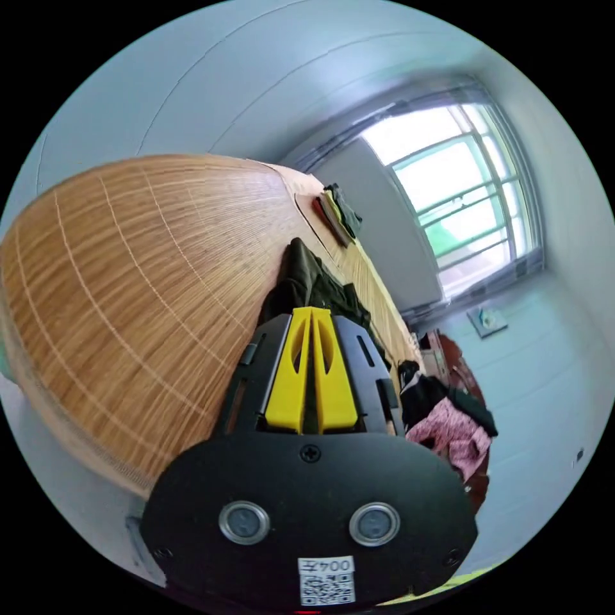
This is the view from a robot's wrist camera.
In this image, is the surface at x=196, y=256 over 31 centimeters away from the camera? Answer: nope
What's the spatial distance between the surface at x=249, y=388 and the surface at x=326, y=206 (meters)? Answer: approximately 0.832 meters
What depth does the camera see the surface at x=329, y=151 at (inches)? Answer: approximately 51.2 inches
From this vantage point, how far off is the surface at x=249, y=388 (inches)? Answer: approximately 2.8 inches
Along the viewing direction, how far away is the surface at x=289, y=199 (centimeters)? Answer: approximately 50.9 centimeters
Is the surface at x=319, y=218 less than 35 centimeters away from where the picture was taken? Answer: nope
